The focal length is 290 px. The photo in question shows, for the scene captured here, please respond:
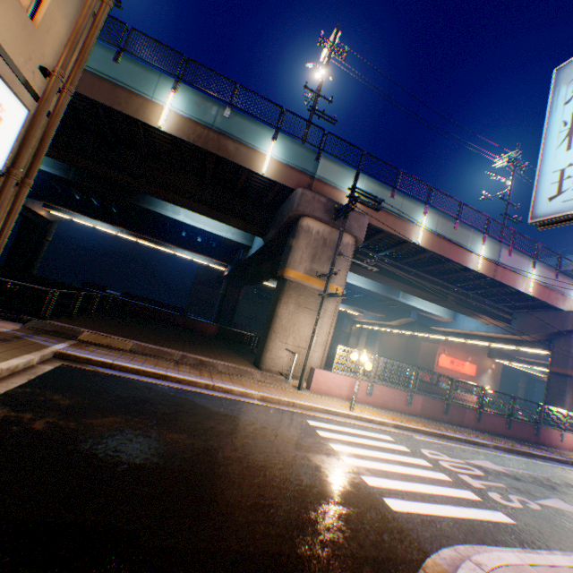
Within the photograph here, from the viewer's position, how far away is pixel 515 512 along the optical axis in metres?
6.46

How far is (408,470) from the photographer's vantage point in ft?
23.4

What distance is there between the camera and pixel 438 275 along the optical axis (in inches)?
845

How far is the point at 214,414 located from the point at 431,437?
9.09 metres

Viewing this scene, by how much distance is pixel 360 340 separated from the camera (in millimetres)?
62719

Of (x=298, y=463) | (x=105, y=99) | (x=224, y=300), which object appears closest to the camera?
(x=298, y=463)

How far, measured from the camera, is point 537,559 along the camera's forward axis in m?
4.40

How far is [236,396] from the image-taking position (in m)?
9.19

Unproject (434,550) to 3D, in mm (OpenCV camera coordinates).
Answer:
(2192, 3901, 4238)

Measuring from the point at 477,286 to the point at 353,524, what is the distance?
74.0 feet

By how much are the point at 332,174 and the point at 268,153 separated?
3688mm

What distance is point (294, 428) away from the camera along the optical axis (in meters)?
7.77

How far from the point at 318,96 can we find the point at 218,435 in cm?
1762

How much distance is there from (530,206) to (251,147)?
12246mm

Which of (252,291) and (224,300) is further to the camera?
(252,291)

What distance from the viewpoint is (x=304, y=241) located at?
14.2 m

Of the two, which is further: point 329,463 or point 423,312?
point 423,312

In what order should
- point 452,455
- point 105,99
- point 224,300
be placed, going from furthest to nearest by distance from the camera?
1. point 224,300
2. point 105,99
3. point 452,455

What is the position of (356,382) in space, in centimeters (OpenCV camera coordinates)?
(275, 376, 1120)

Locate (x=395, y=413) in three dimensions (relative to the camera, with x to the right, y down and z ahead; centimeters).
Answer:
(501, 583, 1320)

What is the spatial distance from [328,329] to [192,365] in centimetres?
681

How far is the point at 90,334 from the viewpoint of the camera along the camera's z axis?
10180 mm

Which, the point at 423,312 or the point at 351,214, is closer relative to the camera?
the point at 351,214
